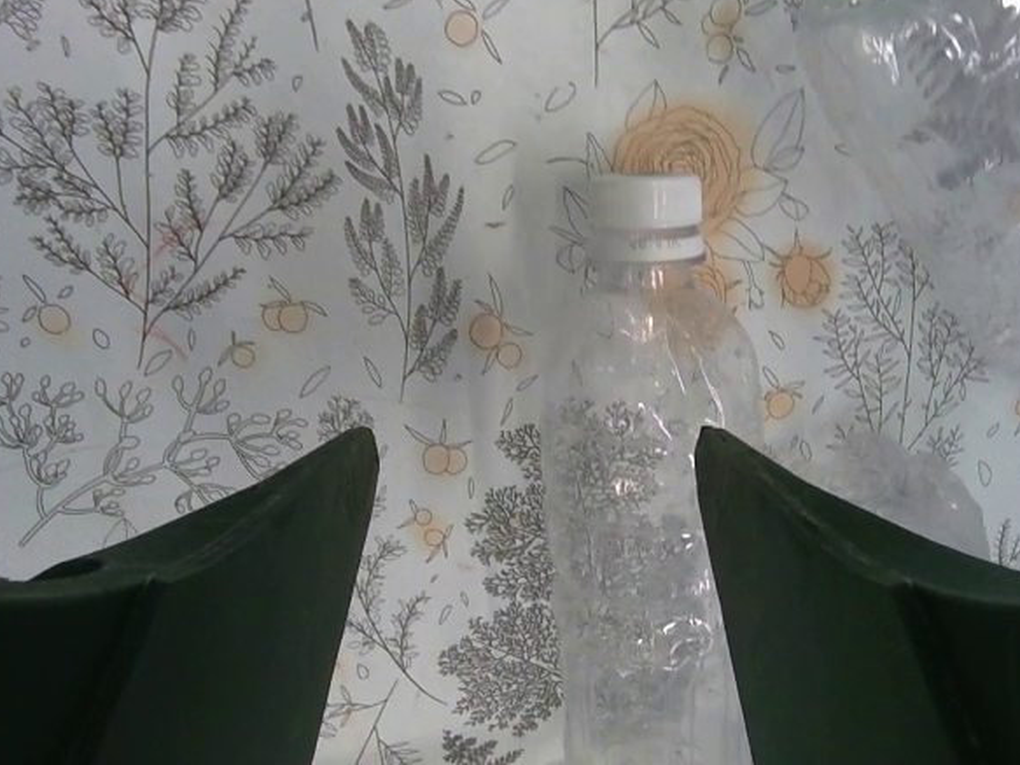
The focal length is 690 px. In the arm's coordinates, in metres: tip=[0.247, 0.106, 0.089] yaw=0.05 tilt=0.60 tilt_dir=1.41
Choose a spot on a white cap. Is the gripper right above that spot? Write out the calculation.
White cap: at (642, 216)
Going straight down, the gripper lands at: (504, 344)
Gap right in the picture ≈ 0.030 m
Gap up in the picture ≈ 0.045 m
Picture right, in the arm's axes = (cos(yaw), sin(yaw)) = (cos(0.05), sin(0.05)) = (0.999, 0.050)
Picture up, in the arm's axes = (-sin(yaw), cos(yaw)) = (-0.050, 0.999)
Move = gap right · picture right + gap up · picture up = 0.030 · (0.999, 0.050) + 0.045 · (-0.050, 0.999) = (0.028, 0.046) m
New position = tip + move = (0.247, 0.106) + (0.028, 0.046) = (0.275, 0.152) m
Distance to move = √(0.028² + 0.046²) = 0.054 m
Lined up (within 0.02 m)? 0.054 ≥ 0.02, so no
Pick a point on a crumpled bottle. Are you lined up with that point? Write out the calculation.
Crumpled bottle: at (963, 135)
Going straight down, the gripper lands at: (504, 344)
Gap right in the picture ≈ 0.147 m
Gap up in the picture ≈ 0.066 m
Picture right, in the arm's axes = (cos(yaw), sin(yaw)) = (cos(0.05), sin(0.05)) = (0.999, 0.050)
Picture up, in the arm's axes = (-sin(yaw), cos(yaw)) = (-0.050, 0.999)
Move = gap right · picture right + gap up · picture up = 0.147 · (0.999, 0.050) + 0.066 · (-0.050, 0.999) = (0.144, 0.073) m
New position = tip + move = (0.247, 0.106) + (0.144, 0.073) = (0.391, 0.179) m
Distance to move = √(0.144² + 0.073²) = 0.161 m
Lined up (within 0.02 m)? 0.161 ≥ 0.02, so no
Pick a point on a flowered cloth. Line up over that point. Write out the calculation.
Flowered cloth: at (191, 188)
Going straight down, the gripper lands at: (504, 344)
Gap right in the picture ≈ -0.091 m
Gap up in the picture ≈ 0.051 m
Picture right, in the arm's axes = (cos(yaw), sin(yaw)) = (cos(0.05), sin(0.05)) = (0.999, 0.050)
Picture up, in the arm's axes = (-sin(yaw), cos(yaw)) = (-0.050, 0.999)
Move = gap right · picture right + gap up · picture up = -0.091 · (0.999, 0.050) + 0.051 · (-0.050, 0.999) = (-0.093, 0.046) m
New position = tip + move = (0.247, 0.106) + (-0.093, 0.046) = (0.154, 0.152) m
Distance to move = √((-0.093)² + 0.046²) = 0.104 m
Lined up before the move (within 0.02 m)? 0.104 ≥ 0.02, so no
